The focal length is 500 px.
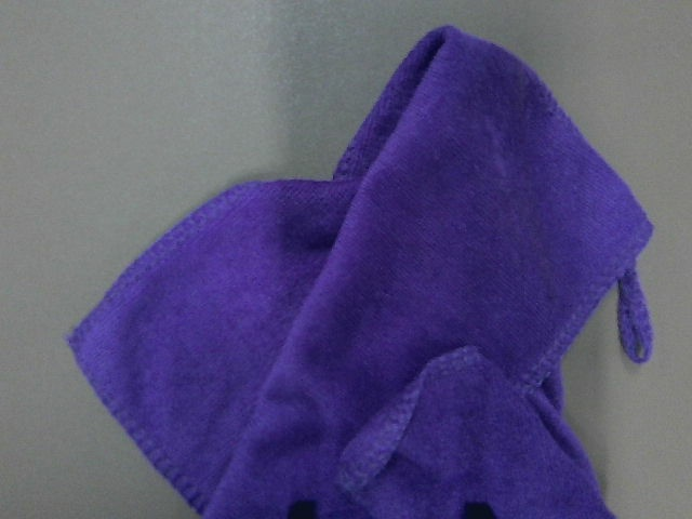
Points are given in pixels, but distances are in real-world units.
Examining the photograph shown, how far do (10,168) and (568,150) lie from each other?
18.6 cm

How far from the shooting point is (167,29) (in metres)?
0.168

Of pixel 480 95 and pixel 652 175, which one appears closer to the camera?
pixel 480 95

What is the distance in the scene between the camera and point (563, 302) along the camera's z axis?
0.165 m

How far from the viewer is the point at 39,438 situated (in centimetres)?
16.4

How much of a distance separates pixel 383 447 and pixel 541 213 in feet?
0.300

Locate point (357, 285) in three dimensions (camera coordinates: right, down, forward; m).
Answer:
(0.003, 0.009, 0.156)

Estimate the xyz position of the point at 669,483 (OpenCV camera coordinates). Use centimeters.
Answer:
(11.5, 8.1, 17.7)

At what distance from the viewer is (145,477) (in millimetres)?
166

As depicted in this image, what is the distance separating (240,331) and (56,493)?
8.1 centimetres

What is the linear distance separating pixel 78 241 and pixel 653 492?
0.713 ft

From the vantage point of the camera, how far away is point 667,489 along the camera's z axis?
17.7 cm

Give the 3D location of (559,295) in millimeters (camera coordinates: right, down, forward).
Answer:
(70, 12, 165)

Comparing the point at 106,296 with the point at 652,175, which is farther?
the point at 652,175

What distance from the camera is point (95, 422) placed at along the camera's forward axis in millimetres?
165

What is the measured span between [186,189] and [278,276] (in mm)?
43

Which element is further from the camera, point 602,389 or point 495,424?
point 602,389

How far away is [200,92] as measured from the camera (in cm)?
16.8

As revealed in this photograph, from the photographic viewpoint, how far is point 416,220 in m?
0.158

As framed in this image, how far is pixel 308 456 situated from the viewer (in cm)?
15.6

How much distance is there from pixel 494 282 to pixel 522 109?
0.058m
